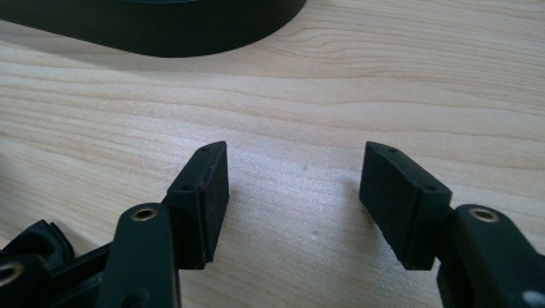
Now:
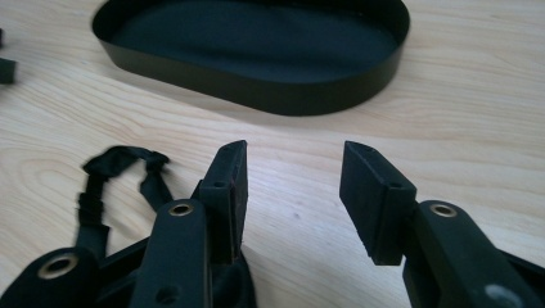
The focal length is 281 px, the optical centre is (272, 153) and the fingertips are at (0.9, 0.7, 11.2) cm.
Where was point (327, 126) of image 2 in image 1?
[217, 68]
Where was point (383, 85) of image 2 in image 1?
[293, 14]
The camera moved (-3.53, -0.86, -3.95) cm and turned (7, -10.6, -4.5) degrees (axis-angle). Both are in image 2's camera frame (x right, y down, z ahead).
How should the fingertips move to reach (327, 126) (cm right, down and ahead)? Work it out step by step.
Match in image 1: (217, 68)
Lens distortion: small
Corrected for the turn = (217, 68) rotated by (-7, 10.6, 4.5) degrees = (276, 104)
Disparity in x = 276 - 327 = -51 px
Pixels from centre = 276 - 272 = 4 px
Depth = (focal length * move right - pixels from centre * move ahead) / disparity = (281 * (-3.53) - 4 * (-3.95)) / (-51) = (-991.93 - (-15.8)) / (-51) = -976.13 / (-51) = 19.1 cm
Right of the camera = (x - centre x) * depth / focal length = (327 - 272) * 19.1 / 281 = 3.7 cm
Down from the camera = (y - centre y) * depth / focal length = (126 - 153) * 19.1 / 281 = -1.8 cm
From the fingertips = (right, down, depth) - fingertips = (3.7, -1.8, 19.1) - (0.9, 0.7, 11.2) = (2.8, -2.5, 7.9) cm
If I closed now, would that point be between the fingertips? no
